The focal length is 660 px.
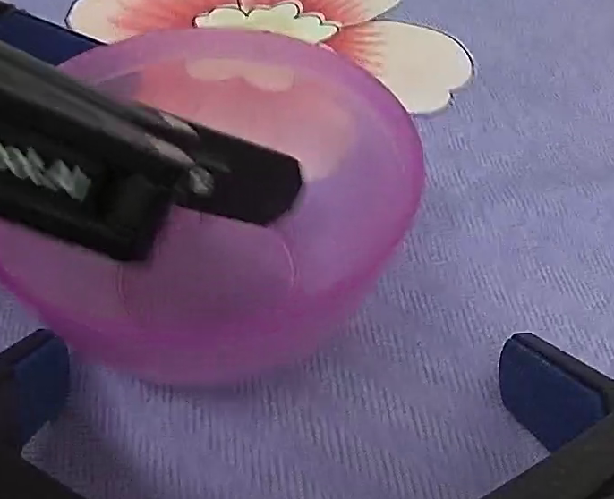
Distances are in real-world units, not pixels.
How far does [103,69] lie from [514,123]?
0.449 ft

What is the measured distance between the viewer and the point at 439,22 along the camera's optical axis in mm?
264

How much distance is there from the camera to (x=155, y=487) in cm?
13.6

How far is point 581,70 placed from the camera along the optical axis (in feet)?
0.804

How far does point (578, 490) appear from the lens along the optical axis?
0.066 meters

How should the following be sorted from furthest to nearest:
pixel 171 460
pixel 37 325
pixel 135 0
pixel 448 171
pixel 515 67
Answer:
pixel 135 0 > pixel 515 67 > pixel 448 171 > pixel 37 325 > pixel 171 460

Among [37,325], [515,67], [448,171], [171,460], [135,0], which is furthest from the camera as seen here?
[135,0]

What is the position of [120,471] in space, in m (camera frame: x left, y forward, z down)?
(0.041, 0.138, 0.050)

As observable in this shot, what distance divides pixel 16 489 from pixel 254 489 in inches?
3.15

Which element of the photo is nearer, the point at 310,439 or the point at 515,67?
the point at 310,439

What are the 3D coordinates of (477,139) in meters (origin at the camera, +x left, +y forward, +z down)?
(-0.057, 0.214, -0.035)

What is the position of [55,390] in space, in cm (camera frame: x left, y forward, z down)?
(5.1, 12.7, 3.0)

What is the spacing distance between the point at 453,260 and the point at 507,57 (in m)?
0.111

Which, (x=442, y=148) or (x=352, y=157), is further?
(x=442, y=148)

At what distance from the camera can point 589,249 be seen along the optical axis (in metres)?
0.184

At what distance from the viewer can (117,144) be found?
96mm

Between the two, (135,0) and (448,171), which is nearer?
(448,171)

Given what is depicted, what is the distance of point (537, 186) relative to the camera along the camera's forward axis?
7.88 inches

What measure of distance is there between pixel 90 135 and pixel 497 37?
0.693 feet

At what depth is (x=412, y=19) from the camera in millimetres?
264

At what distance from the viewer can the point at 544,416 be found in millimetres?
115

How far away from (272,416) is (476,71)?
0.156 m

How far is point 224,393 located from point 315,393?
2.1cm
